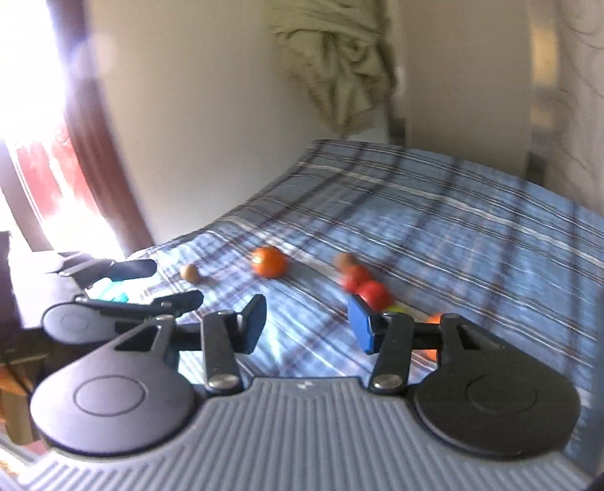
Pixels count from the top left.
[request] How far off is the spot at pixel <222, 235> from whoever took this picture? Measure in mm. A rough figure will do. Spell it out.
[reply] three hundred ninety-four millimetres
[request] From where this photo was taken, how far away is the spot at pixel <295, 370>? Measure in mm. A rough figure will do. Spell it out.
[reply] two hundred five millimetres
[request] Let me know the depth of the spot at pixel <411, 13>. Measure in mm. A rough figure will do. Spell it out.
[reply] four hundred eighteen millimetres
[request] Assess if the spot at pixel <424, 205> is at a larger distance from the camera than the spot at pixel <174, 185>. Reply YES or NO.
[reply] NO
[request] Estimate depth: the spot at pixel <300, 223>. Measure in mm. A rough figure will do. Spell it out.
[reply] three hundred ninety-eight millimetres
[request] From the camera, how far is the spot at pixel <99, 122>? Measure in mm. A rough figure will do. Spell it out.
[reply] three hundred fifty-eight millimetres
